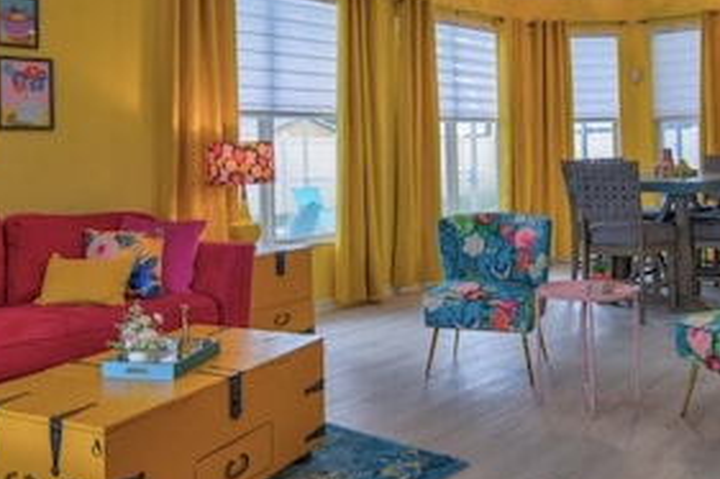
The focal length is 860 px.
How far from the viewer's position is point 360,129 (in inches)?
239

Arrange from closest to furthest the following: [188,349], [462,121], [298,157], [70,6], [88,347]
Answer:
1. [188,349]
2. [88,347]
3. [70,6]
4. [298,157]
5. [462,121]

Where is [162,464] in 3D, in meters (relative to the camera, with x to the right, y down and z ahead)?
(-0.55, 0.62, 2.49)

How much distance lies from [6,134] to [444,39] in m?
3.96

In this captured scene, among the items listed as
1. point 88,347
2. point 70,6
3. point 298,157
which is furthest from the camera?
point 298,157

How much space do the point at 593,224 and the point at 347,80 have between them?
1.96m

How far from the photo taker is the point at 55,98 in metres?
4.49

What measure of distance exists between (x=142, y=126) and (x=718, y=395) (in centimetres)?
329

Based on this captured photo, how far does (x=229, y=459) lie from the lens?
2770 millimetres

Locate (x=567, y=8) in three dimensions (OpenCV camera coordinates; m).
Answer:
(1.98, -2.21, 7.96)

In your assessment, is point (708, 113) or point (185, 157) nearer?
point (185, 157)

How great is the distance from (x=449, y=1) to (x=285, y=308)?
345 centimetres

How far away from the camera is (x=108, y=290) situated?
395 centimetres

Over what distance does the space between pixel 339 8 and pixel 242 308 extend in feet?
8.75

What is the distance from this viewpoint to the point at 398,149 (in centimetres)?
651

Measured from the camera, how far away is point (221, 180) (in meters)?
4.88

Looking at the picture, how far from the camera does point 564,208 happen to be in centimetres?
798

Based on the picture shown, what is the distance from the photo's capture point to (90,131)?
4.66 metres

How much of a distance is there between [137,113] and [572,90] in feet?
15.2

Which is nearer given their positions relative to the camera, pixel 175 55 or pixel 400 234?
pixel 175 55

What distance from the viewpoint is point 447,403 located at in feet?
13.0

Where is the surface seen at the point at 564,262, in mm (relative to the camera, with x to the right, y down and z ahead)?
(1911, 194, 8039)

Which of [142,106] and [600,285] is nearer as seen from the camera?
[600,285]
